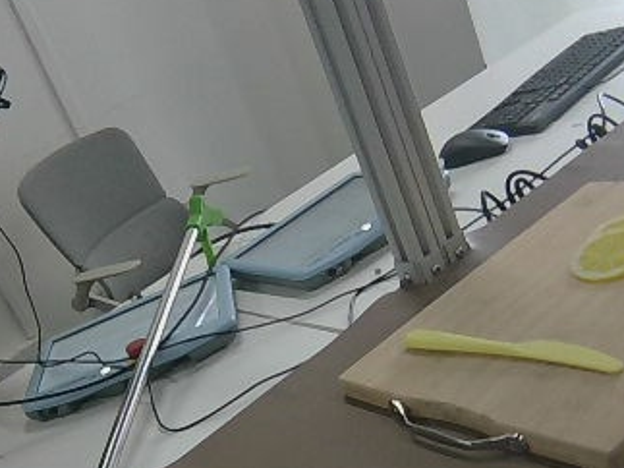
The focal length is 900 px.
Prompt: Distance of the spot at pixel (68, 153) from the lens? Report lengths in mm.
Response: That's 2255 mm.

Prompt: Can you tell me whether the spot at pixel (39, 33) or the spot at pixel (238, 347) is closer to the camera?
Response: Closer: the spot at pixel (238, 347)

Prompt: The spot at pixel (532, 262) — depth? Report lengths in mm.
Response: The spot at pixel (532, 262) sits about 735 mm away.

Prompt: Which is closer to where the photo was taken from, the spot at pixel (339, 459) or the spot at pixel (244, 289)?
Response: The spot at pixel (339, 459), it seems.

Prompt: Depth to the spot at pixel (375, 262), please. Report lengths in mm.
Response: Estimated at 1175 mm.

